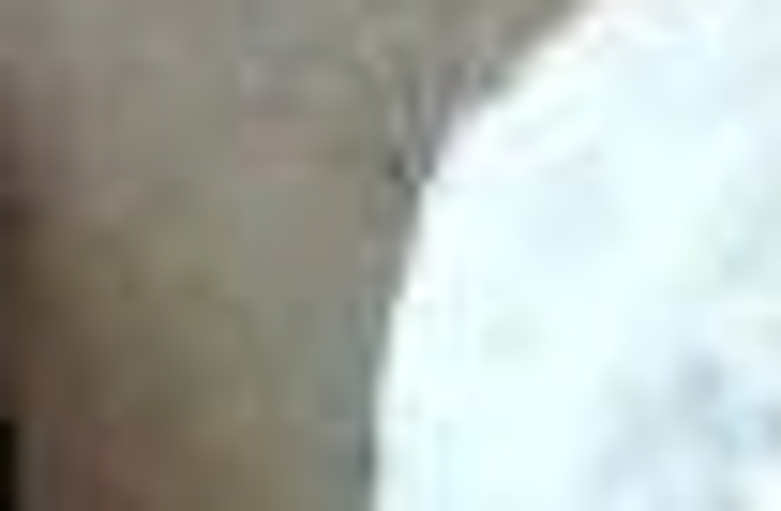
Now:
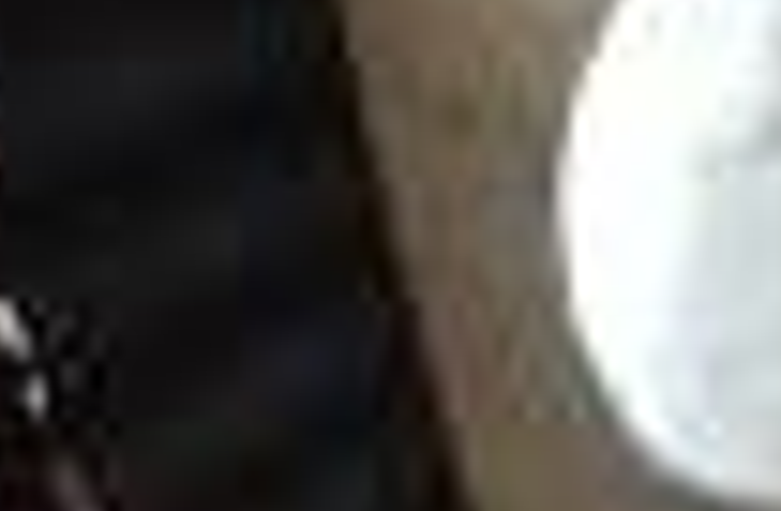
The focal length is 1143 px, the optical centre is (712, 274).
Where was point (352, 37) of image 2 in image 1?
[4, 369]
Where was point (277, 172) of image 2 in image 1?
out of view
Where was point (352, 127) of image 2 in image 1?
out of view
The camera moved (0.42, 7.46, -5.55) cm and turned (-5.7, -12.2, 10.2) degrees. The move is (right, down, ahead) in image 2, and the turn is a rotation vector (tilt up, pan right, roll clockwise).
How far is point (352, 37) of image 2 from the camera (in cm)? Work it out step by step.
Same point in image 1: (4, 369)
Lens distortion: too large to triangulate
Estimated depth ~ 27.1 cm
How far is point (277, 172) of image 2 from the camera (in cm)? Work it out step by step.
Same point in image 1: out of view, so can't triangulate
Estimated depth ~ 25.4 cm
